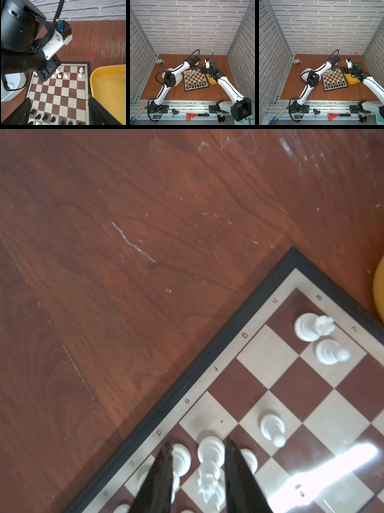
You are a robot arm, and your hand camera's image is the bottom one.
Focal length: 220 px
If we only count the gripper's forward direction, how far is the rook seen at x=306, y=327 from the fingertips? approximately 2.8 inches
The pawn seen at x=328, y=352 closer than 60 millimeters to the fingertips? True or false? false
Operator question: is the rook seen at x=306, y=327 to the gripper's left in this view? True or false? false
